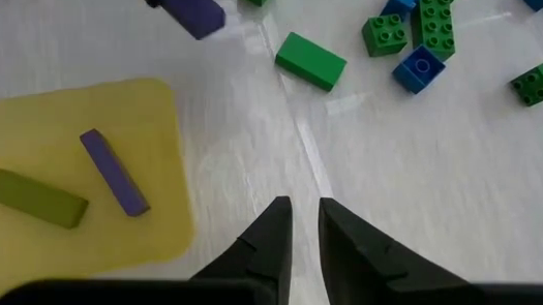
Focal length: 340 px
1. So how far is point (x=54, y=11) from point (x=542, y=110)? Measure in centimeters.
49.2 cm
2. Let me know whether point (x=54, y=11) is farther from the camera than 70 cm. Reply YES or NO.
NO
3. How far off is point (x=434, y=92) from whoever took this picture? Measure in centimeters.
33.5 cm
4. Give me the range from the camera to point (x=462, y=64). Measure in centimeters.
34.6 cm
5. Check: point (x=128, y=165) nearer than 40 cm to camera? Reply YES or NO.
YES
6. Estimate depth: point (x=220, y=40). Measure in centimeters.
32.6 cm
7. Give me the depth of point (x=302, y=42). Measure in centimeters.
31.9 cm
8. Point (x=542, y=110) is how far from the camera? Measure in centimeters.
34.3 cm
